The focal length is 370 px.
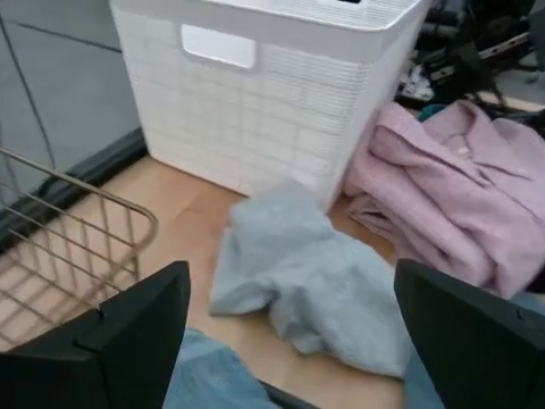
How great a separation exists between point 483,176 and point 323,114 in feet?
0.647

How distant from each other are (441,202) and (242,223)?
0.658 ft

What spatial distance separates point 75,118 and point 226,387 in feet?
8.434

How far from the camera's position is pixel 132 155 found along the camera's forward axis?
0.486 m

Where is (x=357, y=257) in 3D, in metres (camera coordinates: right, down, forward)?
(0.071, 0.045, 0.313)

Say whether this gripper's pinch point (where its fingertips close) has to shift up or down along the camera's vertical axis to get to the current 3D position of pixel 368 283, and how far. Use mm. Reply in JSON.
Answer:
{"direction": "down", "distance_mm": 44}

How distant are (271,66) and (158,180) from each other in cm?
22.4

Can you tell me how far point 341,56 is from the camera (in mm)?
295

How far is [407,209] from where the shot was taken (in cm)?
37.3

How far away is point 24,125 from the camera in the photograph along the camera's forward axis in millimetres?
2242

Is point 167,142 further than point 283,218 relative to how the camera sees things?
Yes

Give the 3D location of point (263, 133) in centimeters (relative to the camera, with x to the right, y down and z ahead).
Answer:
(-0.9, -7.3, 38.0)

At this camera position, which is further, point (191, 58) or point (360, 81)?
point (191, 58)

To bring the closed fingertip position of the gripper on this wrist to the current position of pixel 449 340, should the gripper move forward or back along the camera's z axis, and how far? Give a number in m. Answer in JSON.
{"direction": "back", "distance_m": 0.027}

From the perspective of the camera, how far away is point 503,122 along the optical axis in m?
0.498

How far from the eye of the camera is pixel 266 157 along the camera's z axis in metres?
0.399

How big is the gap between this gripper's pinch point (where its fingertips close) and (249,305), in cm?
21.2

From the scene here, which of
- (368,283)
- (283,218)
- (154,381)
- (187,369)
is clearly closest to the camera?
(154,381)

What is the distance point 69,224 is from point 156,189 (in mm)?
107

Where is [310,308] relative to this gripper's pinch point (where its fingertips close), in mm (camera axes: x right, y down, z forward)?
(24, 60, 174)

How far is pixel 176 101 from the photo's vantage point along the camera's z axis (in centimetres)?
40.9

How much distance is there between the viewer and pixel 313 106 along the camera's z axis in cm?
33.4

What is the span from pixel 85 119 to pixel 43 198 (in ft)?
7.389

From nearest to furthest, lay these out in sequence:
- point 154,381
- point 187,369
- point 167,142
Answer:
point 154,381 → point 187,369 → point 167,142

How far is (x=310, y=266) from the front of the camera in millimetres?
298

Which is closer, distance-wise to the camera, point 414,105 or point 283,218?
point 283,218

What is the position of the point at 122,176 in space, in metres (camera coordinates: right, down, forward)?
(-0.195, -0.036, 0.468)
